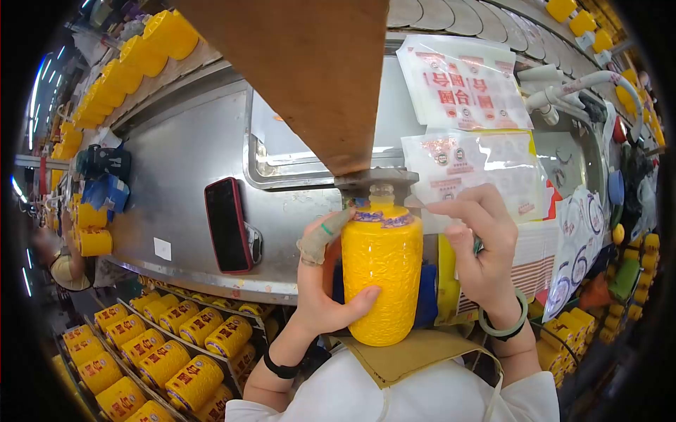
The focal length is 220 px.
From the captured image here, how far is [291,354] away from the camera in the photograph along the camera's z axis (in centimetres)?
25.0

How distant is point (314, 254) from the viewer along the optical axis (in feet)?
0.670

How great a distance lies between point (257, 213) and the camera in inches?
14.03

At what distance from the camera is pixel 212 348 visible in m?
0.391

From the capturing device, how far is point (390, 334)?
21.3 centimetres

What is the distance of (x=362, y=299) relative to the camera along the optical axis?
0.636 feet

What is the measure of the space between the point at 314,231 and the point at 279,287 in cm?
19.9

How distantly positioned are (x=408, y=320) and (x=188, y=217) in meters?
0.450

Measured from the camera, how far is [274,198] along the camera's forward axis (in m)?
0.350

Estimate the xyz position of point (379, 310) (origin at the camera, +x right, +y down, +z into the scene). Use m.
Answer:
(0.036, 0.112, 0.206)

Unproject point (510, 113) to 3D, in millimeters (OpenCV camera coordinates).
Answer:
(324, -177, 303)

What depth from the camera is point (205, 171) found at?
0.373 meters

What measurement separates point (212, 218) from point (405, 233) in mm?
337

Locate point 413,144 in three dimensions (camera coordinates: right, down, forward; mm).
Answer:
(106, -91, 314)

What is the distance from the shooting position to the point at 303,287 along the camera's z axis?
218mm
